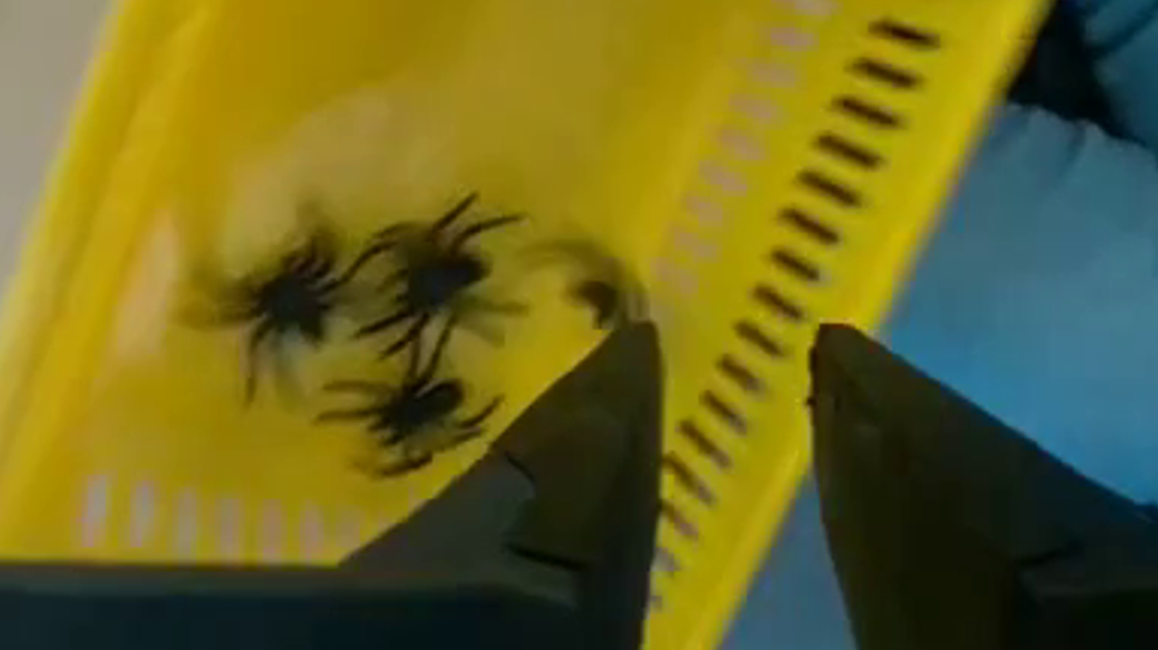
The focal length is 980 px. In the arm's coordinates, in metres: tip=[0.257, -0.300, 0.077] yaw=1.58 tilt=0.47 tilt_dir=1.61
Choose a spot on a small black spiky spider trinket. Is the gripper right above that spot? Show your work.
Small black spiky spider trinket: pixel (276, 300)
Going straight down, the gripper lands at: (508, 176)
Error right in the picture ≈ -0.042 m
Error up in the picture ≈ -0.017 m
Picture right, in the arm's axes = (cos(yaw), sin(yaw)) = (cos(1.58), sin(1.58)) = (-0.009, 1.000)
Picture up, in the arm's axes = (-sin(yaw), cos(yaw)) = (-1.000, -0.009)
Move = error right × picture right + error up × picture up = -0.042 × (-0.009, 1.000) + (-0.017) × (-1.000, -0.009) = (0.017, -0.042) m
Goal = tip + move = (0.257, -0.300) + (0.017, -0.042) = (0.274, -0.342) m
Length of the move = √(0.017² + (-0.042)²) = 0.045 m
Lined up (within 0.02 m)? 0.045 ≥ 0.02, so no
